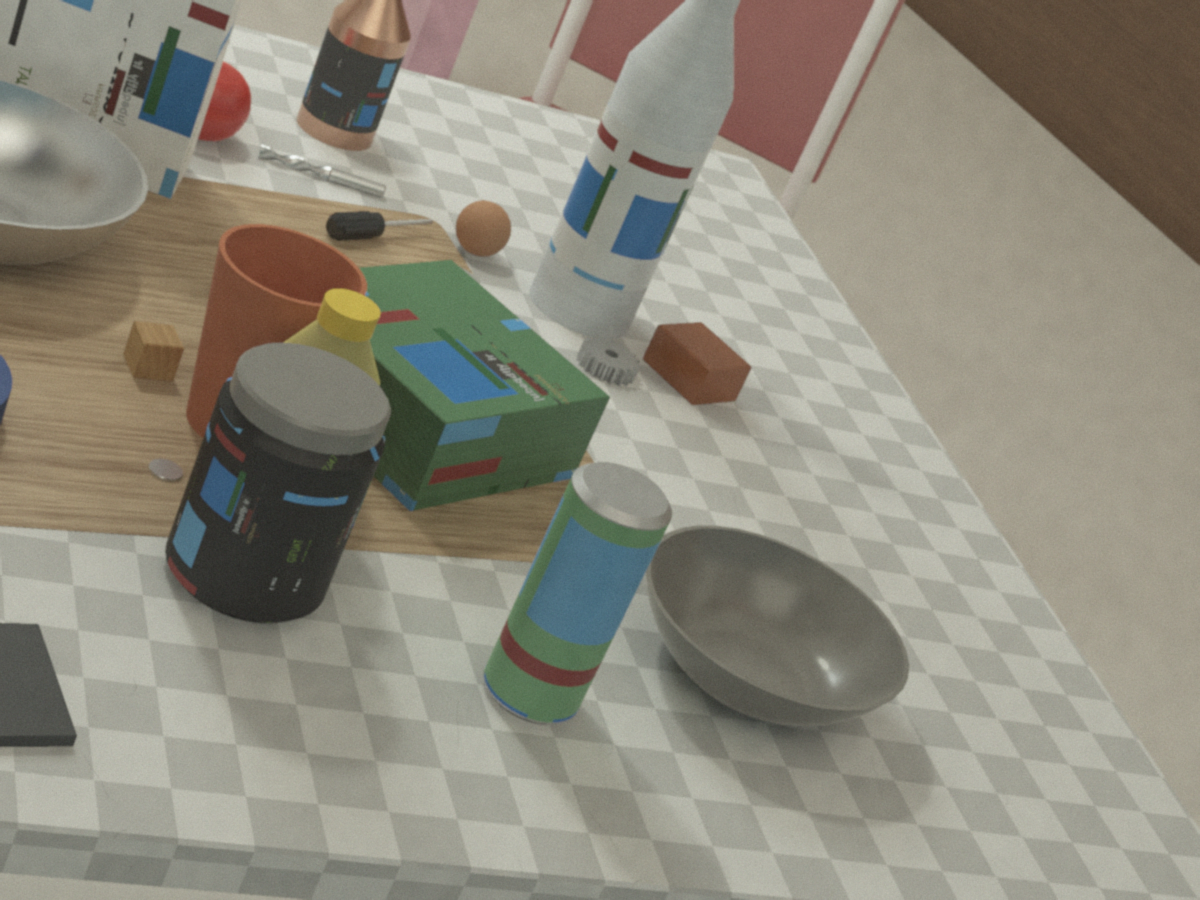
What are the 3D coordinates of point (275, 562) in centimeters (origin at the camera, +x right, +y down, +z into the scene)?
(-15.8, 5.5, 105.5)

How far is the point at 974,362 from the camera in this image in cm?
411.4

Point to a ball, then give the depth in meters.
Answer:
(483, 228), 1.512 meters

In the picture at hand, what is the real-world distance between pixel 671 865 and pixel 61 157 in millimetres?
618

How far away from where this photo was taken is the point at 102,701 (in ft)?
3.244

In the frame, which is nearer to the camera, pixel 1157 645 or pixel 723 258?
pixel 723 258

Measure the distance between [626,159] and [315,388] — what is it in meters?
0.448

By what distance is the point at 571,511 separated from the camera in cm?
104.8

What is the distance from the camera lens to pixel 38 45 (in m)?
1.380

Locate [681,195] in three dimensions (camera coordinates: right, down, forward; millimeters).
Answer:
(55, -172, 1460)

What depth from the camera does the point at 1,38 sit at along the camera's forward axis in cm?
137.9

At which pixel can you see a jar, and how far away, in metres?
(278, 483), 1.032 metres

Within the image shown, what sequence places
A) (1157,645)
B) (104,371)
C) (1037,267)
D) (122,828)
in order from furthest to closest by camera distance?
(1037,267) → (1157,645) → (104,371) → (122,828)

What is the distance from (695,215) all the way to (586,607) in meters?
0.757

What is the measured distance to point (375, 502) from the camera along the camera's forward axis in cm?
121.7

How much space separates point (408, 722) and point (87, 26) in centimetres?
55.9

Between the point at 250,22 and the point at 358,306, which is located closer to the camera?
the point at 358,306

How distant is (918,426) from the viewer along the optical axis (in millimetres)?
1586

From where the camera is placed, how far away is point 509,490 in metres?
1.281
